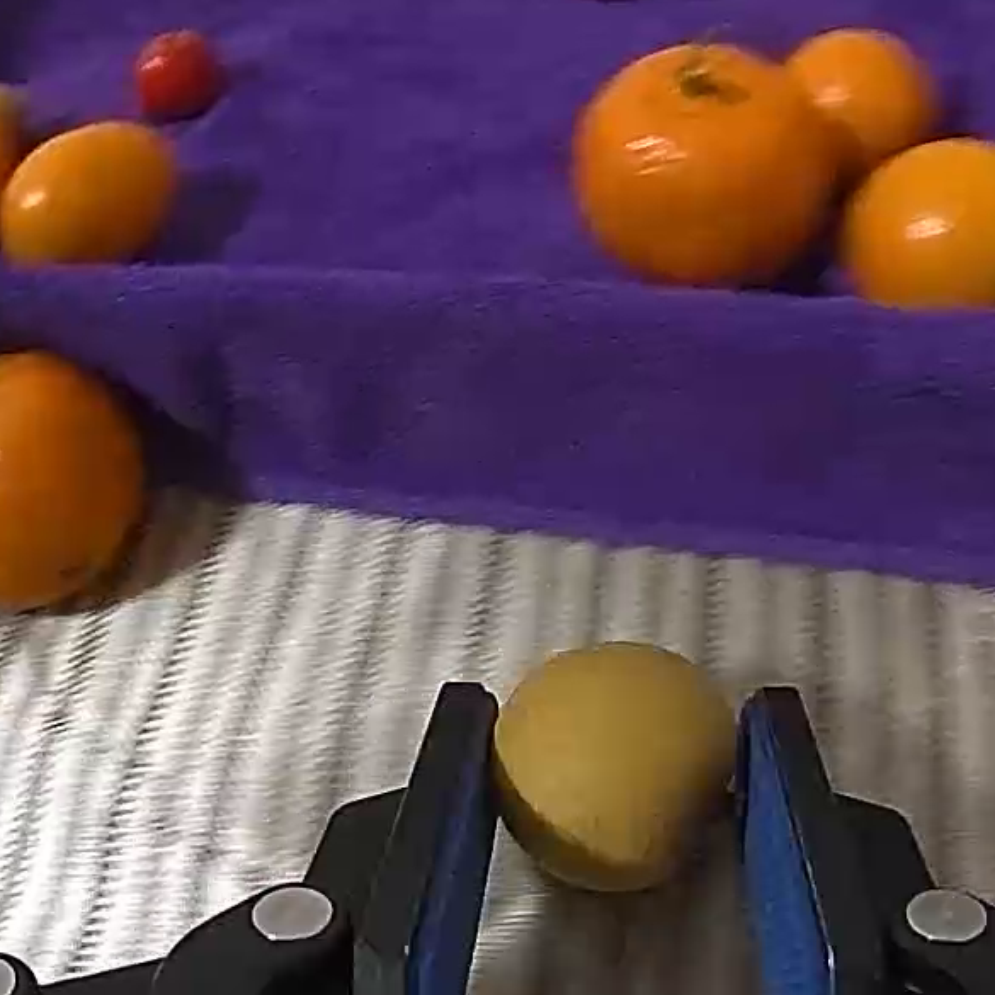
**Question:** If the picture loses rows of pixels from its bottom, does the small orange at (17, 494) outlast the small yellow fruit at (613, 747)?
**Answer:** yes

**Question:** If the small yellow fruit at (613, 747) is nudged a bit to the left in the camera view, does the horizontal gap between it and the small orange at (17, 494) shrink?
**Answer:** yes

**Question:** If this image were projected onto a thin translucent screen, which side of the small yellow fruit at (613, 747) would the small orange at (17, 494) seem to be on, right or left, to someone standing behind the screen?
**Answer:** right

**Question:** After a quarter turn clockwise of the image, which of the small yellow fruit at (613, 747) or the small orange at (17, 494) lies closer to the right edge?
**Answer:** the small orange

